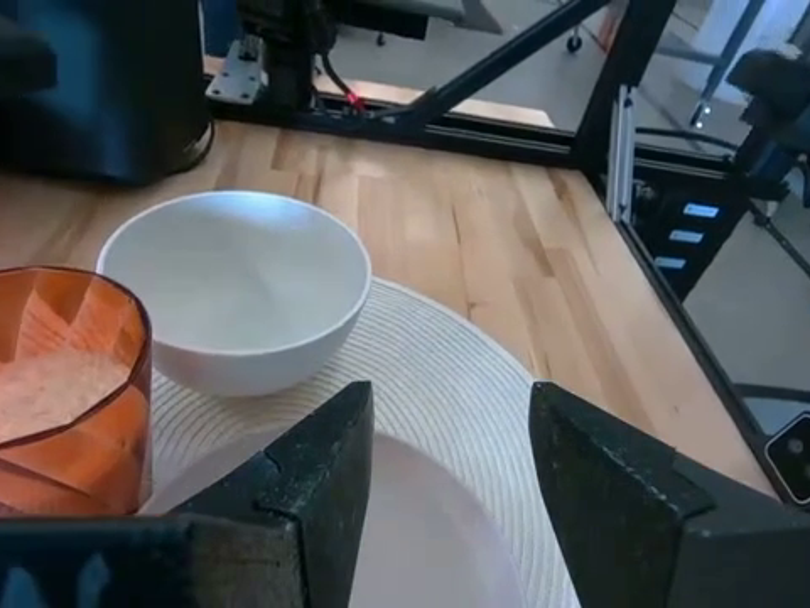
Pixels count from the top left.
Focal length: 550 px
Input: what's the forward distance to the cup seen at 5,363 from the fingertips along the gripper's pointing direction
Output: 11.4 cm
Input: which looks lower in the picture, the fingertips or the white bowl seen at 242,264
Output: The fingertips
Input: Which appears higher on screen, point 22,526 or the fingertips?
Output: The fingertips
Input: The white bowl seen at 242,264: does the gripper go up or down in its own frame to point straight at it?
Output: Down
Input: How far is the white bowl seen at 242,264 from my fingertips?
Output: 30.5 cm
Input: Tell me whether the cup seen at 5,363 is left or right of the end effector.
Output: Left
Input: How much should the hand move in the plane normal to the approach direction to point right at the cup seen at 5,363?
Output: 18.1 cm left, 4.6 cm down
